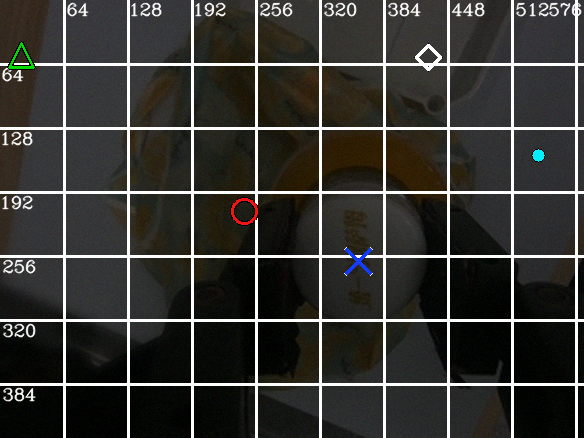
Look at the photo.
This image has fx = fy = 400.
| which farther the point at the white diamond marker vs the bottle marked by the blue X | point at the white diamond marker |
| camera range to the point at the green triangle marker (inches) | 16.2 |
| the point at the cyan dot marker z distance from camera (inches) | 12.0 |
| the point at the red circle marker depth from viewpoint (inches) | 13.3 |
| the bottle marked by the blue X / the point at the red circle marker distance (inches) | 10.0 |
